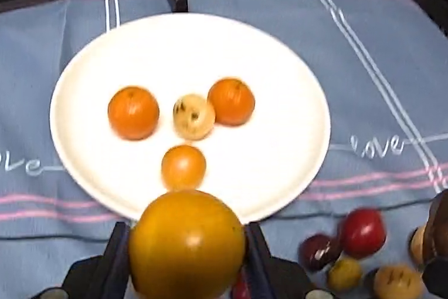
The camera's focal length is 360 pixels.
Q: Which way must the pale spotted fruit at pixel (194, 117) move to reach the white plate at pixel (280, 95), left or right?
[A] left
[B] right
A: B
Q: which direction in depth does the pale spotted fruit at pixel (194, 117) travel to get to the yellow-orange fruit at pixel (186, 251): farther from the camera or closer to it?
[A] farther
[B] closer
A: B
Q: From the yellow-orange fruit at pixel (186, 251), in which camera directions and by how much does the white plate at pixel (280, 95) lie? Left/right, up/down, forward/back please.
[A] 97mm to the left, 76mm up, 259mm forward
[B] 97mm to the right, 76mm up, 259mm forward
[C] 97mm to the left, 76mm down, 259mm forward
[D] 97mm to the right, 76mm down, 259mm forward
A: B
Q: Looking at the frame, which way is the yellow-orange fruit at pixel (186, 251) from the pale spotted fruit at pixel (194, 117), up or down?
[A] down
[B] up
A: A
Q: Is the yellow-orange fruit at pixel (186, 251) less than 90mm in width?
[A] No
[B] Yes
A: B
